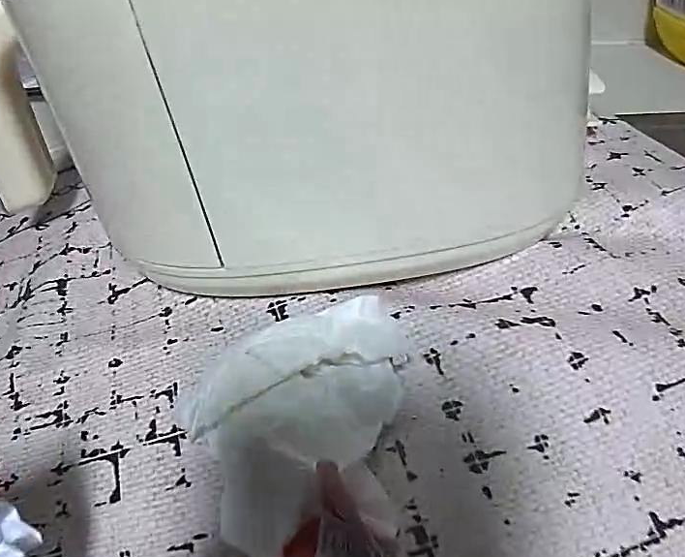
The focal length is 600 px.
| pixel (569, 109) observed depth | 20.6 centimetres |
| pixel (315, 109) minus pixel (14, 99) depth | -7.6 centimetres |
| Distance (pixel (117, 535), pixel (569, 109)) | 21.5 centimetres |
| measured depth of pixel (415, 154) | 18.4 centimetres |
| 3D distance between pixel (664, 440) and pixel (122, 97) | 19.7 centimetres |
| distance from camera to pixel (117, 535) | 16.2 centimetres |
